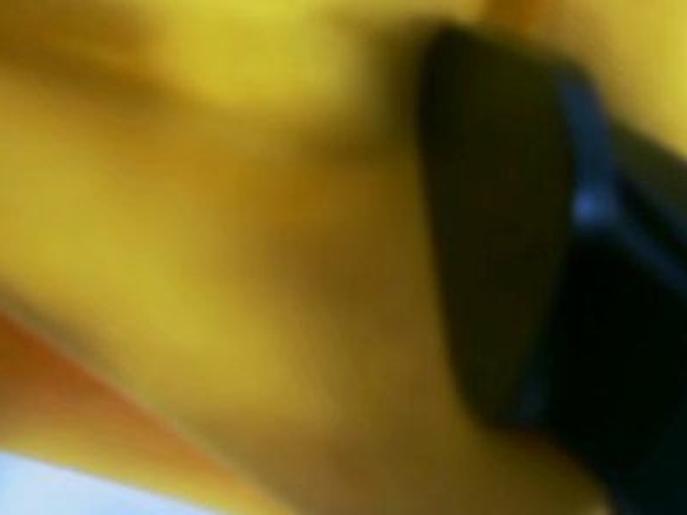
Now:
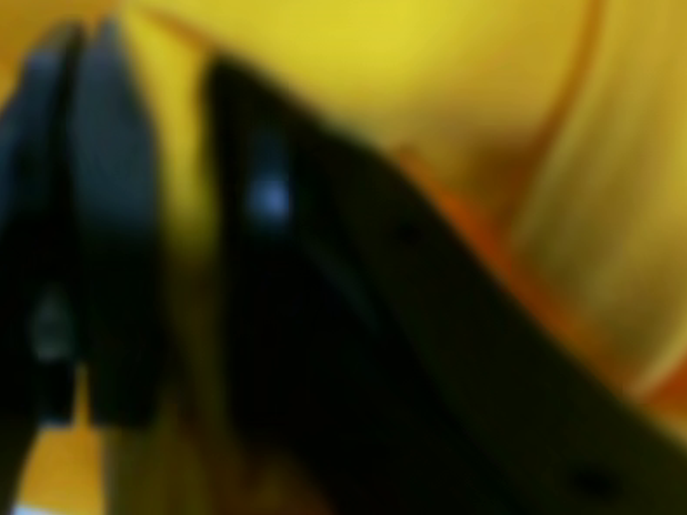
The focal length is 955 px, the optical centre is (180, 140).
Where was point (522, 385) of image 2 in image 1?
on the gripper
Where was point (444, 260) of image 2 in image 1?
on the gripper
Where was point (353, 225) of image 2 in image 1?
on the gripper
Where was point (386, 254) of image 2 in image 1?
on the gripper
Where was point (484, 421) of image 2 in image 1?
on the gripper
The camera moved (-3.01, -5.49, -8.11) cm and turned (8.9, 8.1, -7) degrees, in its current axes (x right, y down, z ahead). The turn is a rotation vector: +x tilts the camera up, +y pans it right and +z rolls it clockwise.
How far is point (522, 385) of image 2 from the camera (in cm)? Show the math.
Same point in image 1: it moves with the camera, so can't triangulate
Depth by eye ~ 6.5 cm
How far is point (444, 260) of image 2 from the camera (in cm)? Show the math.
Same point in image 1: it moves with the camera, so can't triangulate
Depth by eye ~ 8.0 cm
